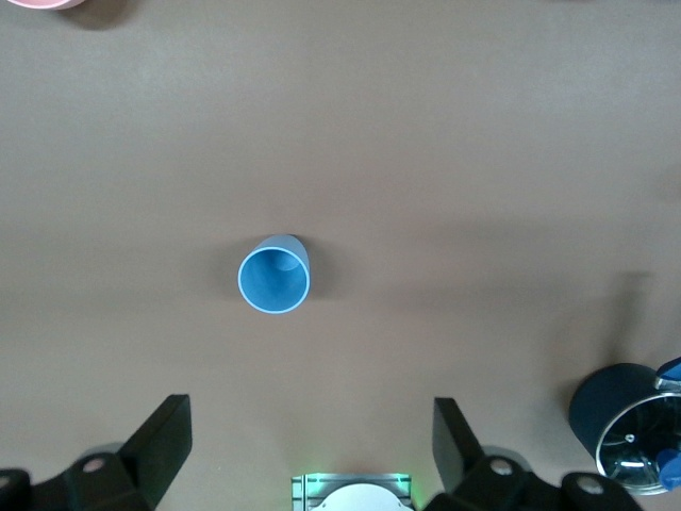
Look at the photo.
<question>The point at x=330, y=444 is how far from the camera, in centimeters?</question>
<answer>65.0 cm</answer>
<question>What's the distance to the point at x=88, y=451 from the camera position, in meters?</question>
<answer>0.640 m</answer>
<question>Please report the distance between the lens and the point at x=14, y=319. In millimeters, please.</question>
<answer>569 mm</answer>
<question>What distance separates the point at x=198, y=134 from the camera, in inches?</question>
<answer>19.8 in</answer>
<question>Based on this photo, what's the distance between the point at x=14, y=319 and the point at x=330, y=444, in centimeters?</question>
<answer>49.3 cm</answer>
